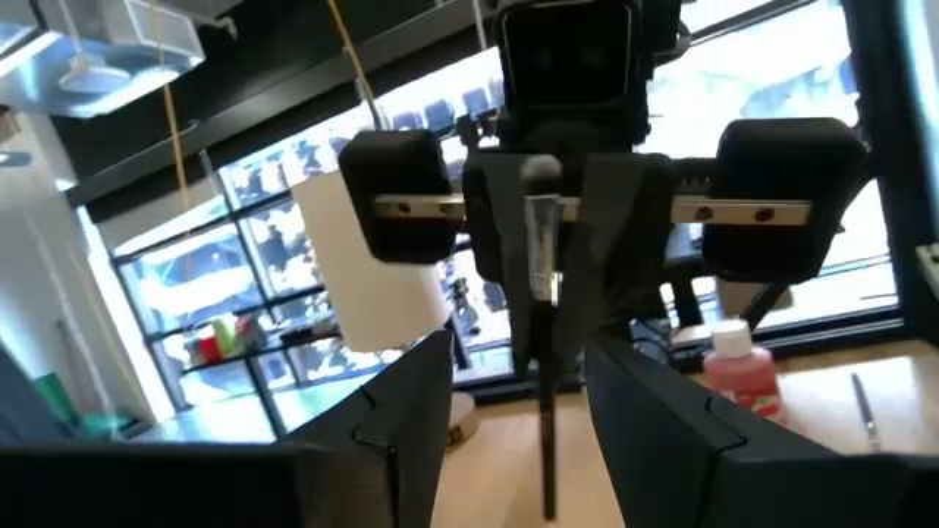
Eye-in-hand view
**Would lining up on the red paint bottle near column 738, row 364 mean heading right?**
yep

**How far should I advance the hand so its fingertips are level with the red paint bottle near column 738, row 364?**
Roughly 223 millimeters.

